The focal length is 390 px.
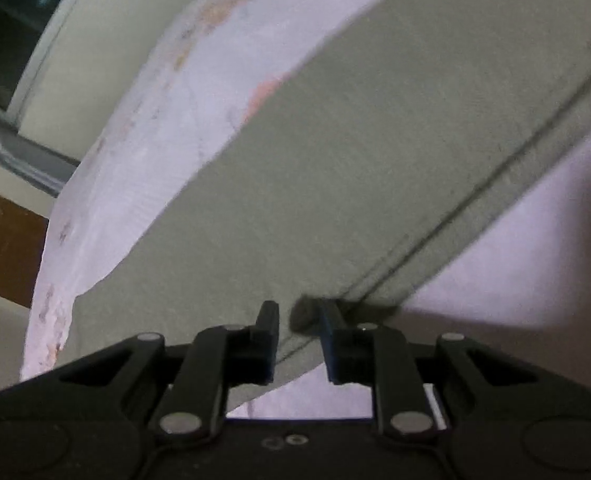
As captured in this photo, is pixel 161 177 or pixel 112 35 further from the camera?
pixel 112 35

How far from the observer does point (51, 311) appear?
76.7cm

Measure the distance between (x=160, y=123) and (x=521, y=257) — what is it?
21.55 inches

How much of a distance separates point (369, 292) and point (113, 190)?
592 mm

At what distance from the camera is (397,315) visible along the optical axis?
160mm

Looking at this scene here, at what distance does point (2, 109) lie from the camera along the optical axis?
1.505 meters

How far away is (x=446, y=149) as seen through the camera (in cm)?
16.1

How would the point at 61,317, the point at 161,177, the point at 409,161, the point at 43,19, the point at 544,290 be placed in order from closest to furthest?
the point at 544,290, the point at 409,161, the point at 161,177, the point at 61,317, the point at 43,19

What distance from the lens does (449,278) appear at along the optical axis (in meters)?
0.149

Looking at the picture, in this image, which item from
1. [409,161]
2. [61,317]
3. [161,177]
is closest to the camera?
[409,161]

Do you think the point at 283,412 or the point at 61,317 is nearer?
the point at 283,412

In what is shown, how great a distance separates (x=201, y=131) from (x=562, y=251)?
36.0cm

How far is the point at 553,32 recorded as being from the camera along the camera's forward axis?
0.431 ft

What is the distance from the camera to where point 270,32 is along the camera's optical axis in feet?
1.190

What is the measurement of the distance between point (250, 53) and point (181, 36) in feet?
1.715

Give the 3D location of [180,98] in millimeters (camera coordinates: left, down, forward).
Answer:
(166, -202, 521)

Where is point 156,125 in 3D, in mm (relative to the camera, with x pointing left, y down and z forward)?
(218, -176, 564)

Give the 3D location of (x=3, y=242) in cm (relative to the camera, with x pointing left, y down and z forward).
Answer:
(176.7, 3.8, 188.5)

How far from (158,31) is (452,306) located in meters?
1.786

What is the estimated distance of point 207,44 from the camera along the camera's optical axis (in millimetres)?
541

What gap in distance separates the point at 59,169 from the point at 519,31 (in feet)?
6.524

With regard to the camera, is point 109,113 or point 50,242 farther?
point 109,113

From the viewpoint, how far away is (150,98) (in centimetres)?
70.9
